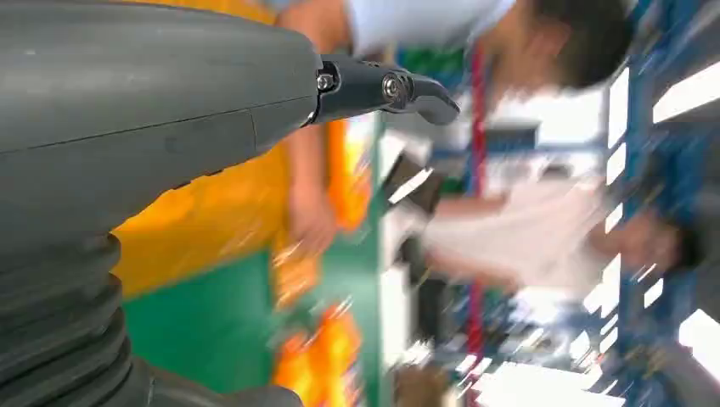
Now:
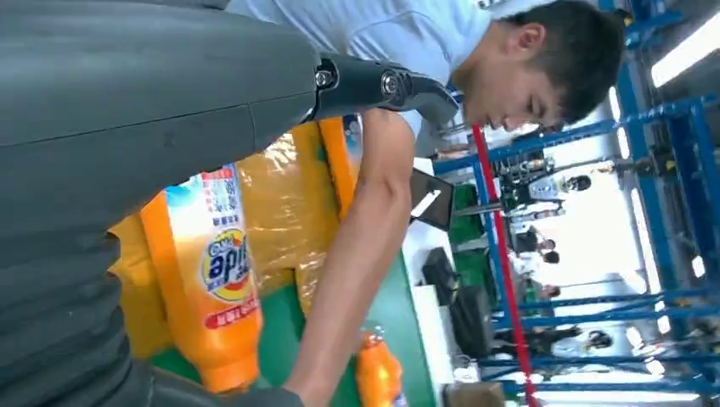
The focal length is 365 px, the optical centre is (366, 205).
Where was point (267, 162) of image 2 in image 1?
hidden
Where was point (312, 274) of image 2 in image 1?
[290, 244]
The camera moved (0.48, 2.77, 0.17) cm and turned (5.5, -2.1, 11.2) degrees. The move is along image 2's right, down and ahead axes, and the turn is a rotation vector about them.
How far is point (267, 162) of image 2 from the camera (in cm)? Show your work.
In image 1: hidden, so can't triangulate
Depth by eye ≈ 50.3 cm
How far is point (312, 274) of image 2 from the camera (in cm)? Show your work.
In image 1: (290, 244)
Lens distortion: small
Corrected for the turn = (290, 244) rotated by (-5.5, 2.1, -11.2) degrees = (315, 292)
Parallax in y = 292 − 274 = 18 px
Pixels from centre = 292 − 205 = 87 px
Depth = (focal length × move down − pixels from centre × move ahead) / parallax = (365 × 2.77 − 87 × 0.17) / 18 = (1011.05 − 14.79) / 18 = 996.26 / 18 = 55.3 cm
